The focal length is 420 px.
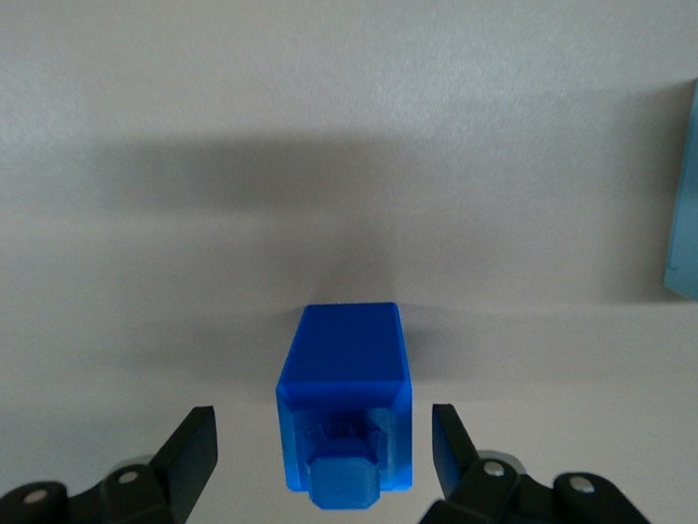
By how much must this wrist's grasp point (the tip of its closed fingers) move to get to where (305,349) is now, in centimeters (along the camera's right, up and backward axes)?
(-0.9, 1.9, -0.9)

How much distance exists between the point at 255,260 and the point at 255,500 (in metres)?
0.144

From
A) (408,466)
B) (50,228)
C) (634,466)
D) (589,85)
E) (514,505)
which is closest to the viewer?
(514,505)

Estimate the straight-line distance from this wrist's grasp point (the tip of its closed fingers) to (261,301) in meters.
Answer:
0.070

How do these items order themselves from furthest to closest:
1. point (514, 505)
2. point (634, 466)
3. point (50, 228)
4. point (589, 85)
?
point (634, 466) > point (50, 228) > point (589, 85) > point (514, 505)

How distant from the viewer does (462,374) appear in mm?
213

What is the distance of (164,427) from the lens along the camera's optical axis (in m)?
0.226

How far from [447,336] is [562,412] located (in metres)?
0.076

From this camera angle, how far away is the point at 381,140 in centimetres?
18.2

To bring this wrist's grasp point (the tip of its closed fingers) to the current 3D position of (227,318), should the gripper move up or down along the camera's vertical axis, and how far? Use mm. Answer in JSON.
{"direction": "up", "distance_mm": 26}

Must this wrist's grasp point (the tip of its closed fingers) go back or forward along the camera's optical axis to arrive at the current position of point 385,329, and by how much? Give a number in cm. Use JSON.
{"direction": "forward", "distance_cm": 2.2}

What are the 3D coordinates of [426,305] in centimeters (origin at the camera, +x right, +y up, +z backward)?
(3.5, -2.0, -20.3)

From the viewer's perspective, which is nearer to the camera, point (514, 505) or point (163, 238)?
point (514, 505)

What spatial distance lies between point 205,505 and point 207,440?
140 mm

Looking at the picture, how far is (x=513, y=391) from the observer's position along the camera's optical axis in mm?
215

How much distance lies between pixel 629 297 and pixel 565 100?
0.320 ft

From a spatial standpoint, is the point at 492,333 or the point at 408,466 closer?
the point at 408,466

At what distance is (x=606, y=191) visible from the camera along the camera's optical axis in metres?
0.185

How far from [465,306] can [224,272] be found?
117mm

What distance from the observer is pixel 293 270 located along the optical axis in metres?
0.199

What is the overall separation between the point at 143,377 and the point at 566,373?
0.218 m

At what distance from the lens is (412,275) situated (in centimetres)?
19.9

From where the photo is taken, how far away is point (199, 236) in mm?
196

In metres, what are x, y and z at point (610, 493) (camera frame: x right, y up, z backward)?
(0.054, -0.049, -0.088)

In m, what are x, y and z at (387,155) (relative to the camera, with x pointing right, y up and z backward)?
(0.015, 0.047, -0.184)

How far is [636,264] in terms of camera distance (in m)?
0.194

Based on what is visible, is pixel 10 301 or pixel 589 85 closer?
pixel 589 85
